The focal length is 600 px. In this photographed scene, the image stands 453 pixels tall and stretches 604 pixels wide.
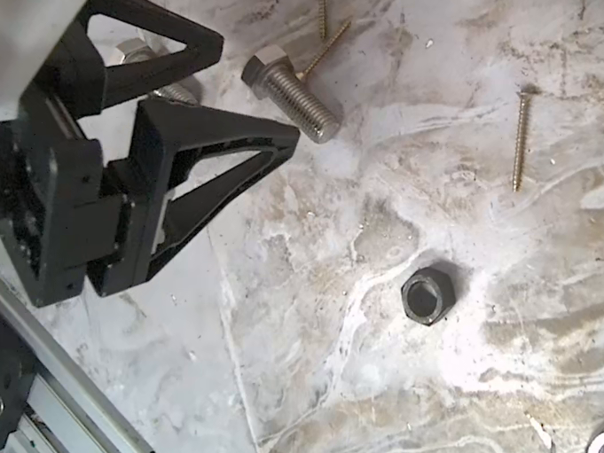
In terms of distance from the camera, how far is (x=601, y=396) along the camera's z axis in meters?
0.225

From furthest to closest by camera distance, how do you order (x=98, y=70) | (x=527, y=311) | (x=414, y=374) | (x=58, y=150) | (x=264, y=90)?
(x=264, y=90), (x=414, y=374), (x=527, y=311), (x=98, y=70), (x=58, y=150)

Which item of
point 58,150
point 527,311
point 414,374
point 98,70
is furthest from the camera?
point 414,374

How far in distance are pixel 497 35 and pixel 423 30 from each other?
0.036 m

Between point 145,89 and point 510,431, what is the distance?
0.696 feet

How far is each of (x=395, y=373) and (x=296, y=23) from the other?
168mm

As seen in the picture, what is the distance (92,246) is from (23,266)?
0.099 feet

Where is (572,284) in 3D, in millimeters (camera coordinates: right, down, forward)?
(110, 23, 228)

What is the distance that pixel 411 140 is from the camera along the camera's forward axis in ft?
0.882

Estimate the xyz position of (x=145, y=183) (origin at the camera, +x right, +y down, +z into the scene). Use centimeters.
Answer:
(-4.7, -1.4, 21.2)

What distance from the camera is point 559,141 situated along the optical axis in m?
0.226

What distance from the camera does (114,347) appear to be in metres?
0.407

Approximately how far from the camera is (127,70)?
0.283 meters

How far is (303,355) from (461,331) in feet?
0.291

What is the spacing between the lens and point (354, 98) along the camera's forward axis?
0.939 feet

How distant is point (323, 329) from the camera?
309 millimetres

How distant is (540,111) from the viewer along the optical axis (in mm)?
229

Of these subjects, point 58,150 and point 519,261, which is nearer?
point 58,150

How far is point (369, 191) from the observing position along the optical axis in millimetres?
285

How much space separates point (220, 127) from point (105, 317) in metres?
0.221

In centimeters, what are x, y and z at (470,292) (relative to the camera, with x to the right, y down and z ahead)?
(7.4, 2.8, 25.7)
